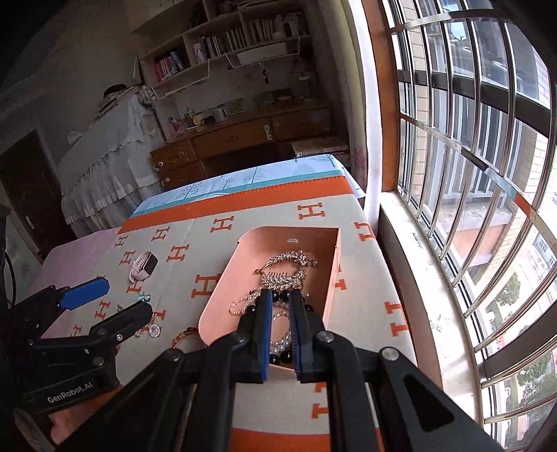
Of the spot at pixel <188, 268> and the spot at pixel <370, 368>, the camera is closer to the spot at pixel <370, 368>.
In this image, the depth of the spot at pixel <223, 100> is roughly 138.7 cm.
Between the spot at pixel <373, 115> and the spot at pixel <249, 359>, the one closer to the camera is the spot at pixel <249, 359>.
For the spot at pixel <122, 253> versus the spot at pixel <358, 322>, closer to the camera is the spot at pixel <358, 322>.
The Euclidean distance from the spot at pixel <122, 253> to the spot at pixel <370, 368> measures 57.3 cm.
